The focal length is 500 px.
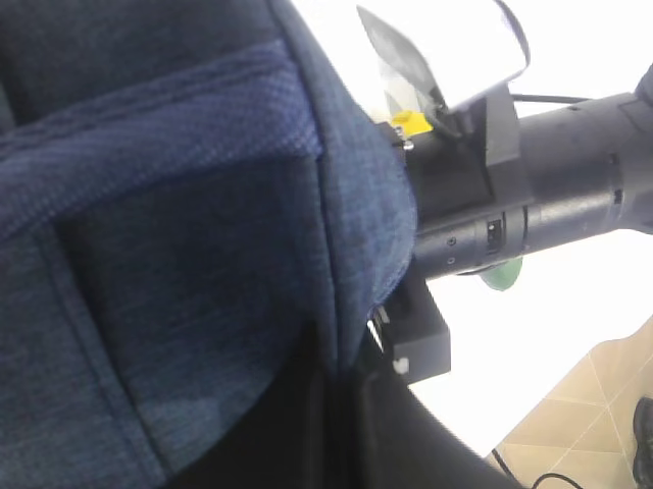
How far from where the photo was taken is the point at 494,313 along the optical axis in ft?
1.212

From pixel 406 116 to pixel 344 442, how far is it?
0.753 feet

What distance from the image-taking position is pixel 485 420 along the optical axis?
0.372 m

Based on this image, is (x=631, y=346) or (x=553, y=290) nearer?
(x=553, y=290)

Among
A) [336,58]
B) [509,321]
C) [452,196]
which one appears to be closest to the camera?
[452,196]

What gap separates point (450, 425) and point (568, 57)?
29.0cm

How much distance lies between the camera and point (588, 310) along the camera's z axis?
419mm

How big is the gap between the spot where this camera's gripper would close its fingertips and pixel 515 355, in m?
0.304

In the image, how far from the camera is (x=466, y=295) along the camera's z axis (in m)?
0.356

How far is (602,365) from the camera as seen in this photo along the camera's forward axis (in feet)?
5.544

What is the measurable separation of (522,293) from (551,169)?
0.226 m

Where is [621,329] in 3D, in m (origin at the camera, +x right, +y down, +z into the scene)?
(0.258, 0.089, 0.443)

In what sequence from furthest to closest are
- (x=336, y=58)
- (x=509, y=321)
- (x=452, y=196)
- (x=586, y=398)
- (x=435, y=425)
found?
(x=586, y=398)
(x=509, y=321)
(x=336, y=58)
(x=452, y=196)
(x=435, y=425)

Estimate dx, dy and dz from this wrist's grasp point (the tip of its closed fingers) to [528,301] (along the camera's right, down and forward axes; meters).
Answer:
(0.151, 0.020, 0.265)

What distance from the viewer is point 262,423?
0.077 m

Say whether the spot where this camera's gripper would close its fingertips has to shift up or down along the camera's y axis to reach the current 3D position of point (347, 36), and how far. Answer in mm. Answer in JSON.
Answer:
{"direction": "up", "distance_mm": 148}

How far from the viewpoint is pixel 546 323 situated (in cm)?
39.7

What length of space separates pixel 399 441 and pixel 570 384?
1.799 metres

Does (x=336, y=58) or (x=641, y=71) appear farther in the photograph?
(x=641, y=71)

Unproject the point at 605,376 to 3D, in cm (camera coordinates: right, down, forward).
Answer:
(93.7, 49.9, 170.3)

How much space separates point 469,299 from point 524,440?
4.658 ft

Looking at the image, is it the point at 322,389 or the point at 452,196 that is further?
the point at 452,196

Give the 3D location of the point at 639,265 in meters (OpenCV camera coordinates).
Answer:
(0.277, 0.033, 0.448)

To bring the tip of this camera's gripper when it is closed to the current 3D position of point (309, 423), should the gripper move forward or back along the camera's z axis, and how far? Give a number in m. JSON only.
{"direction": "back", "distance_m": 0.043}

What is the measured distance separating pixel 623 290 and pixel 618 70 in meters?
0.187

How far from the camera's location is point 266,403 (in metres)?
0.082

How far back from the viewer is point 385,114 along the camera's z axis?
12.17 inches
